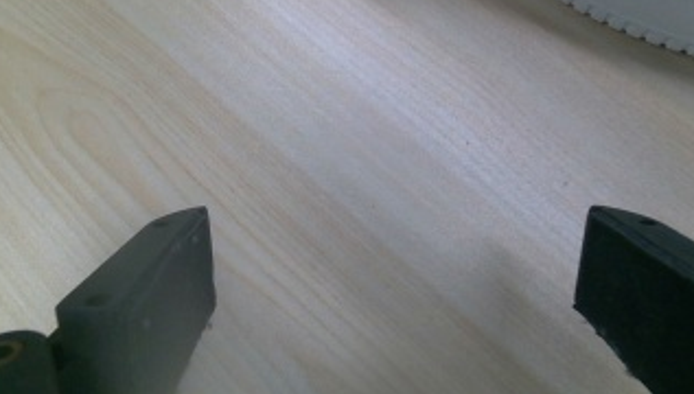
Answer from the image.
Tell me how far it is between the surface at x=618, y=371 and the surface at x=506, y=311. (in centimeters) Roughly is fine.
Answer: 3 centimeters.
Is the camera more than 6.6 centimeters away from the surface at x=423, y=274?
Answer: Yes.
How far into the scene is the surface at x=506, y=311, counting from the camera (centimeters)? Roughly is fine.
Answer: 13 centimeters.
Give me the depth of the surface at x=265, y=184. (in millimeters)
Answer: 139 millimeters.
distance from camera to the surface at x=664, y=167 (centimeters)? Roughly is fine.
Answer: 13 centimeters.
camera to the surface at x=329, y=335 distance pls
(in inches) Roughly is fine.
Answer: 5 inches.
